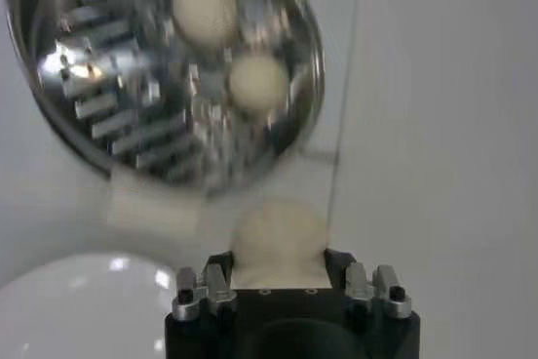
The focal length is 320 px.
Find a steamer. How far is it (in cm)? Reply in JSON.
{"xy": [156, 89], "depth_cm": 35.6}
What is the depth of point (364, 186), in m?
0.65
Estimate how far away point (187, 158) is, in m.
0.36
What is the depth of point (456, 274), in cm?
71.1
